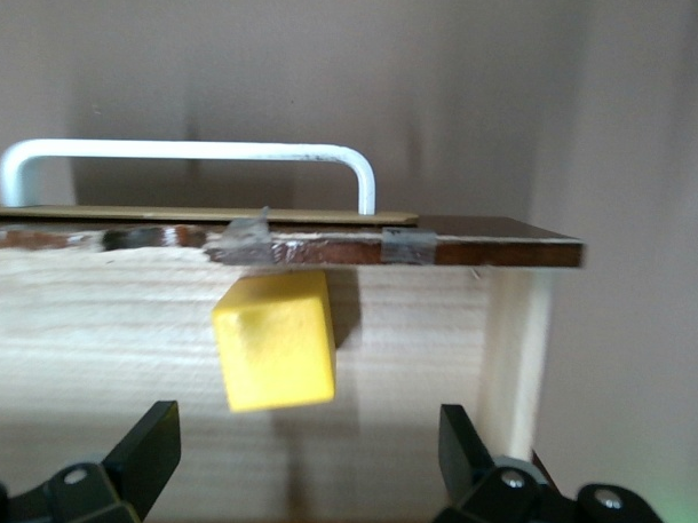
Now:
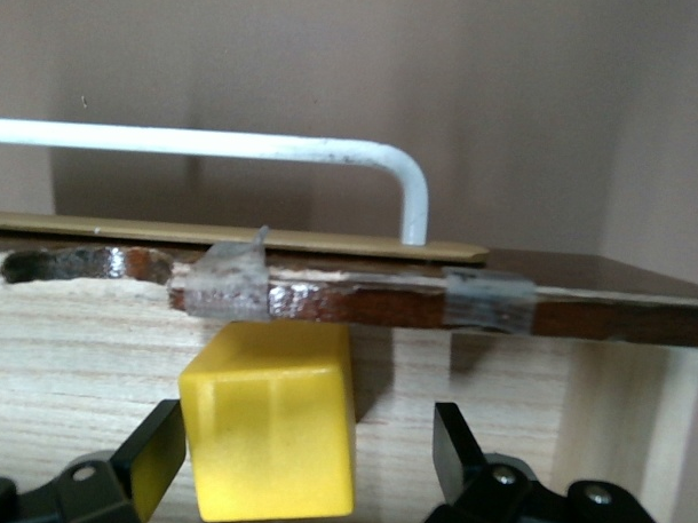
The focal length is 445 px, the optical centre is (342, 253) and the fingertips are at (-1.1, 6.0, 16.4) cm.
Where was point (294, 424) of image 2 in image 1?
[291, 339]
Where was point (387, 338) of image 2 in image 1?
[355, 284]
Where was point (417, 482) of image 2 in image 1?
[383, 390]
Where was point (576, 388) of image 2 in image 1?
[491, 313]
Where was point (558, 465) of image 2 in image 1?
[484, 371]
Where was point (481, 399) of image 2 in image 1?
[426, 326]
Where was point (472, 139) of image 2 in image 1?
[421, 130]
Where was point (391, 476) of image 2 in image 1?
[364, 386]
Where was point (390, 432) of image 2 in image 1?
[361, 354]
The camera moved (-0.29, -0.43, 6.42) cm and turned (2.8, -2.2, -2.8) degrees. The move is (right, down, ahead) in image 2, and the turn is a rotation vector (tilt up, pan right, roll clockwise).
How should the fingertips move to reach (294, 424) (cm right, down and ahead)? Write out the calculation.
Match in image 1: (291, 339)
Lens distortion: small
Corrected for the turn = (291, 339) rotated by (-2.8, 2.2, 2.8) degrees = (303, 359)
Shift in y = 359 - 424 = -65 px
Pixels from centre = 359 - 253 = 106 px
Depth = (focal length × move down - pixels from centre × move ahead) / shift = (445 × (-0.43) - 106 × 6.42) / (-65) = (-191.35 - 680.52) / (-65) = -871.87 / (-65) = 13.4 cm
Right of the camera = (x - centre x) × depth / focal length = (294 - 342) × 13.4 / 445 = -1.4 cm
Down from the camera = (y - centre y) × depth / focal length = (424 - 253) × 13.4 / 445 = 5.1 cm
Offset = (right, down, depth) - fingertips = (-1.4, 5.1, 13.4) - (-1.1, 6.0, 16.4) = (-0.3, -0.9, -3.0) cm
If I closed now, would that point be between the fingertips? maybe
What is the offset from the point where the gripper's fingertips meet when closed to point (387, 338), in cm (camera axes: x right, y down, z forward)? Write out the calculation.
Match in image 1: (355, 284)
Lens distortion: small
Corrected for the turn = (355, 284) rotated by (-2.8, 2.2, 2.8) degrees = (370, 307)
Shift in y = 307 - 338 = -31 px
Pixels from centre = 307 - 253 = 54 px
Depth = (focal length × move down - pixels from centre × move ahead) / shift = (445 × (-0.43) - 54 × 6.42) / (-31) = (-191.35 - 346.68) / (-31) = -538.03 / (-31) = 17.4 cm
Right of the camera = (x - centre x) × depth / focal length = (387 - 342) × 17.4 / 445 = 1.8 cm
Down from the camera = (y - centre y) × depth / focal length = (338 - 253) × 17.4 / 445 = 3.3 cm
Offset = (right, down, depth) - fingertips = (1.8, 3.3, 17.4) - (-1.1, 6.0, 16.4) = (2.9, -2.7, 1.0) cm
If I closed now, would that point be between the fingertips? no
